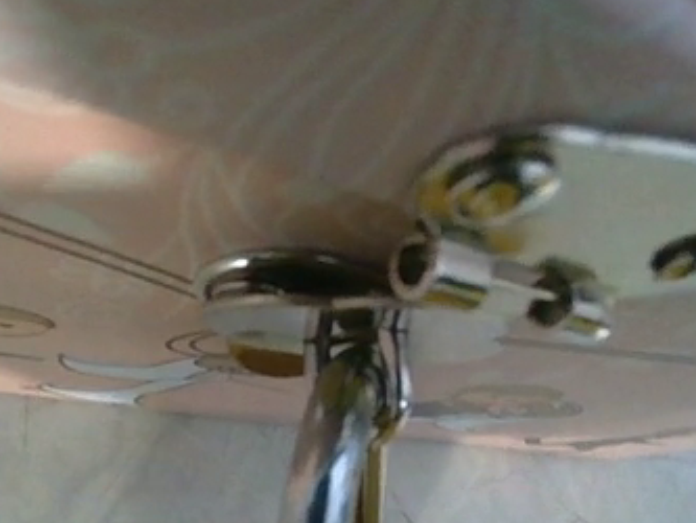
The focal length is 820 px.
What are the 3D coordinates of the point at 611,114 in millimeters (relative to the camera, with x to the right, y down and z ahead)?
(11, -6, 36)

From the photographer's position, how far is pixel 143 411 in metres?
0.104

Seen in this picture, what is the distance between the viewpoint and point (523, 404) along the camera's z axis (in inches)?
3.67

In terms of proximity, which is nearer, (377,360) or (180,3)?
(180,3)

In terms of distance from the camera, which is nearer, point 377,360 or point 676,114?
point 676,114

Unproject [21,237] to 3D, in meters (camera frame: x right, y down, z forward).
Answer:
(-0.019, -0.001, 0.047)

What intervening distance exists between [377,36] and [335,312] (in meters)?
0.024

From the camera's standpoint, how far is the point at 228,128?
36 mm

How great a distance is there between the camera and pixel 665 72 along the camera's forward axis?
1.34 inches

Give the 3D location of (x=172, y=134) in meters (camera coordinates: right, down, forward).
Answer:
(-0.008, -0.005, 0.036)

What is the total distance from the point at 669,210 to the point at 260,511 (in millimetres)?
82

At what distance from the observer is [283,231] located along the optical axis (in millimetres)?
46

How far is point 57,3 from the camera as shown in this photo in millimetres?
28

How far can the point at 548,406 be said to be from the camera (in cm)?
9.5

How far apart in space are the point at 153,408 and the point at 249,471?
0.016 metres

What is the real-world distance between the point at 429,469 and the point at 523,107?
0.105 metres

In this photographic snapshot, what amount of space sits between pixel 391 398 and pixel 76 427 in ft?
0.176

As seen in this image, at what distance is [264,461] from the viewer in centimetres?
11.2

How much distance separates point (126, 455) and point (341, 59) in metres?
0.081

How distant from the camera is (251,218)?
44 millimetres
